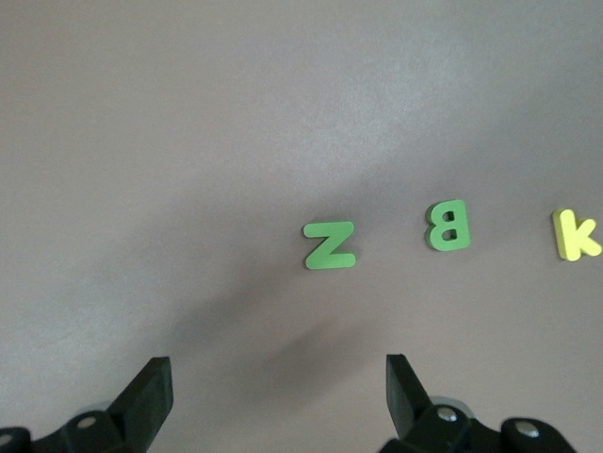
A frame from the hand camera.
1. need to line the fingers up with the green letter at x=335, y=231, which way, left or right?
right
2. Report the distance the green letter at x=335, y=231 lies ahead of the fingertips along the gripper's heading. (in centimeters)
7.2
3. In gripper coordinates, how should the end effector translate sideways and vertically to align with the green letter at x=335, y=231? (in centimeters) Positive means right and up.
[3.2, 4.9]
